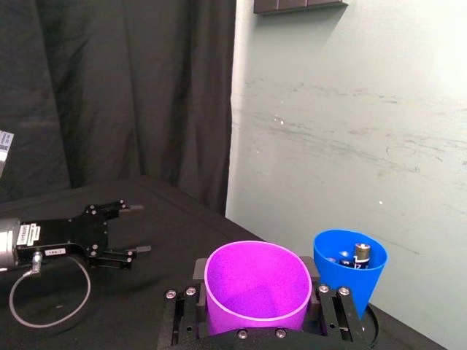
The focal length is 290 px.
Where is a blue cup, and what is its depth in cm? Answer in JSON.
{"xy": [333, 242], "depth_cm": 29.0}
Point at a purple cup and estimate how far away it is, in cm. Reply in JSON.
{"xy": [258, 284], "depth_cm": 16.4}
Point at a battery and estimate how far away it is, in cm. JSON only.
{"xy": [362, 248], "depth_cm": 26.8}
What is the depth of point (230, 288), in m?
0.16
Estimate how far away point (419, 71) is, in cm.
58.2
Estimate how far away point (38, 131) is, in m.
0.68
